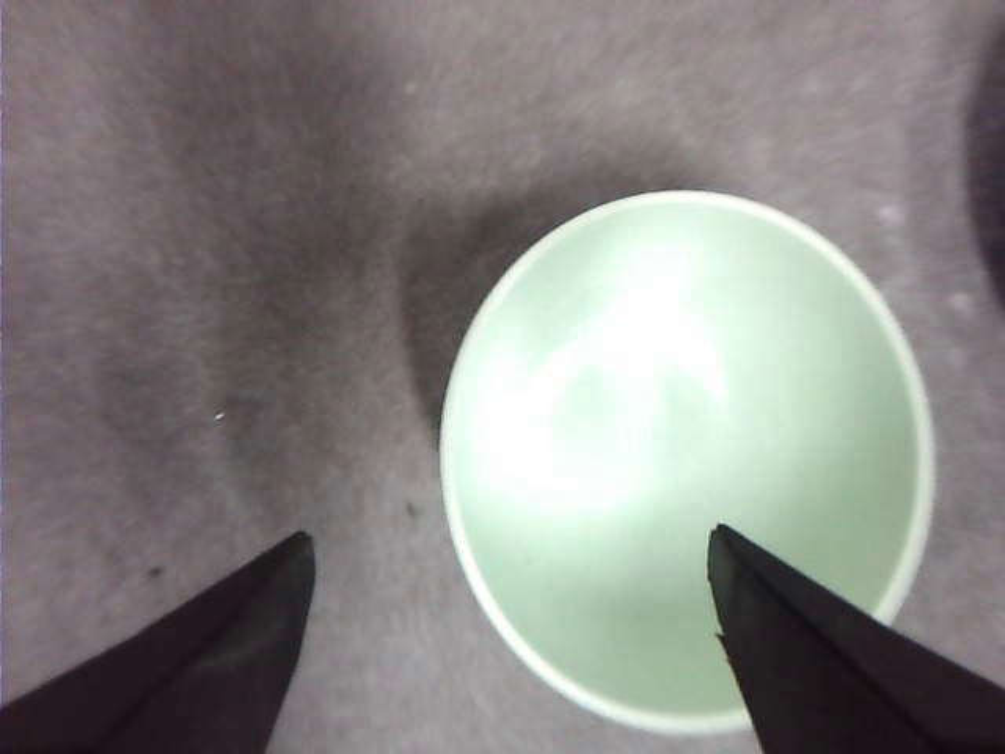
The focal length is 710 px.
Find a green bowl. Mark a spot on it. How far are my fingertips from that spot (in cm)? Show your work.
Where the fingertips would meet: pixel (519, 549), depth ≈ 12.3 cm
Green bowl: pixel (682, 368), depth ≈ 23.7 cm
Forward = object depth - fingertip depth = 23.7 - 12.3 = 11.4 cm
Right of the fingertips ≈ 5.5 cm
Down from the fingertips ≈ -3.3 cm
Total distance = √(forward² + right² + down²) = √(11.4² + 5.5² + (-3.3)²) = 13.1 cm
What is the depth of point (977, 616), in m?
0.265
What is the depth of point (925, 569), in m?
0.262
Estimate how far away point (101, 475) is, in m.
0.206
